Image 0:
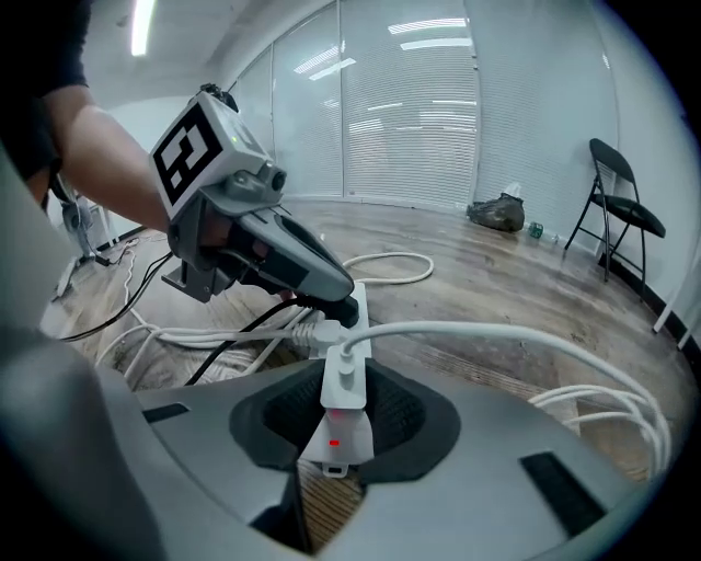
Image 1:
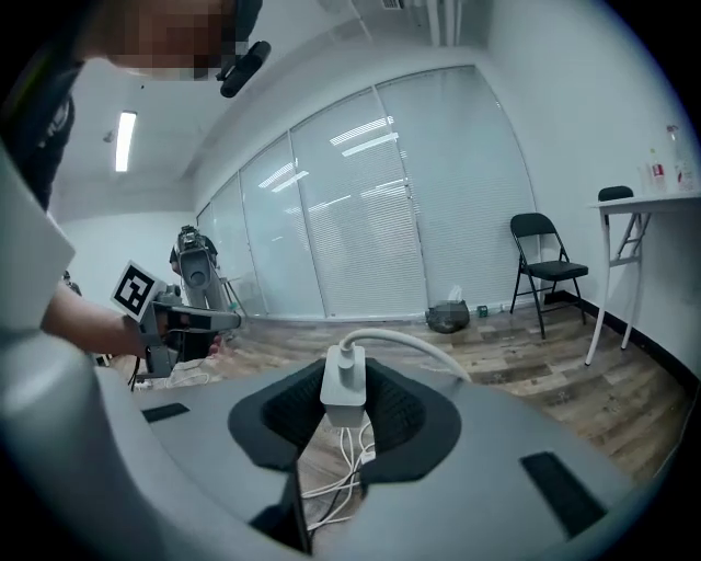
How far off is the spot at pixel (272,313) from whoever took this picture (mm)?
I'd say 2343 millimetres.

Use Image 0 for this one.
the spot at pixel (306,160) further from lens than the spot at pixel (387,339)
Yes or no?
yes

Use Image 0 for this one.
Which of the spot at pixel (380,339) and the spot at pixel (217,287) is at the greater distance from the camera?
The spot at pixel (380,339), by depth.

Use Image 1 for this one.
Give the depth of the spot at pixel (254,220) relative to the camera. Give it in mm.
Its depth is about 2137 millimetres.

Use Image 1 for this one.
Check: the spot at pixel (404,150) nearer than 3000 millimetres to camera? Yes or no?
yes

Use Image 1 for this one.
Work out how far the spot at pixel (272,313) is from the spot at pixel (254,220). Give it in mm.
Roughly 1403 millimetres in a straight line.

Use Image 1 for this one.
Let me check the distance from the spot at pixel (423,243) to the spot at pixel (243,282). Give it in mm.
Looks like 2706 millimetres.

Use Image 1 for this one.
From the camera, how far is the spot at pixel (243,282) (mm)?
2509 millimetres, roughly.

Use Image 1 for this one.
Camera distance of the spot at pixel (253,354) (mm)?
1374 millimetres, roughly.

